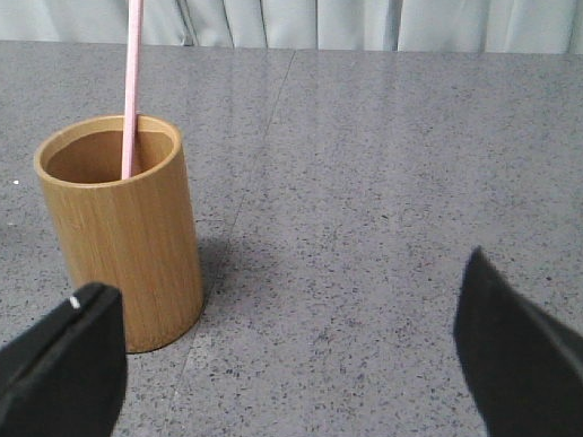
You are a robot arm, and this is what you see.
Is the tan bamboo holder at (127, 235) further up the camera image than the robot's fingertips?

Yes

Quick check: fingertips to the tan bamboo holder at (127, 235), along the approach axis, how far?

~17.5 cm

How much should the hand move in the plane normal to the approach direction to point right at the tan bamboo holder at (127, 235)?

Left 8.6 cm; down 7.2 cm

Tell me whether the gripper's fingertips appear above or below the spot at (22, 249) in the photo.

Below

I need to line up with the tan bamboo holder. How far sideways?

Left 8.6 cm

